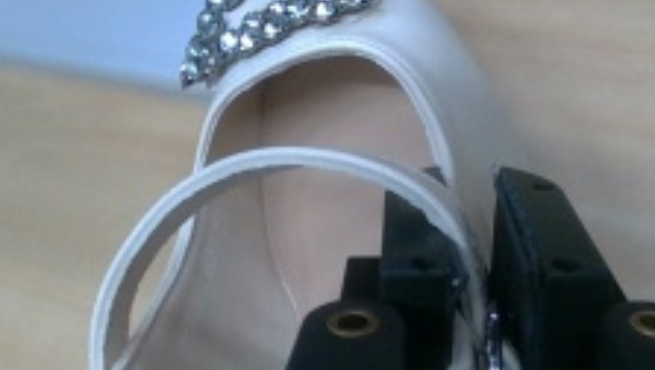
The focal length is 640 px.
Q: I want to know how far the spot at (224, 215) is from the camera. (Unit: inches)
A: 6.9 in.
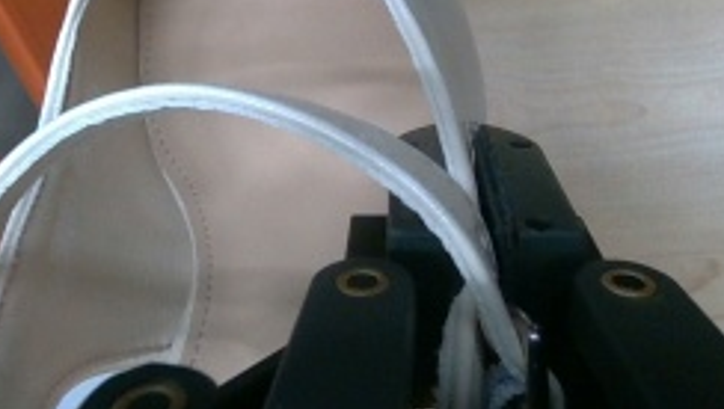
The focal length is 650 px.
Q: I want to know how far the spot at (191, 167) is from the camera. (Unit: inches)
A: 6.2 in.
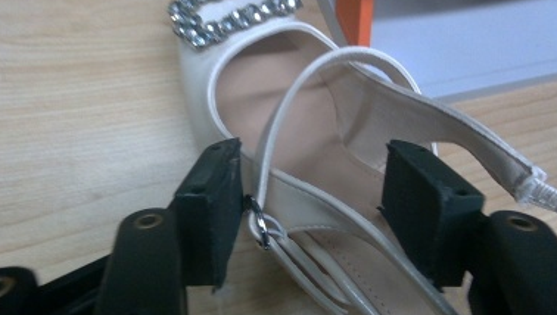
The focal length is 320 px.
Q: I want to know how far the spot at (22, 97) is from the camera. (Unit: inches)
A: 6.3 in.
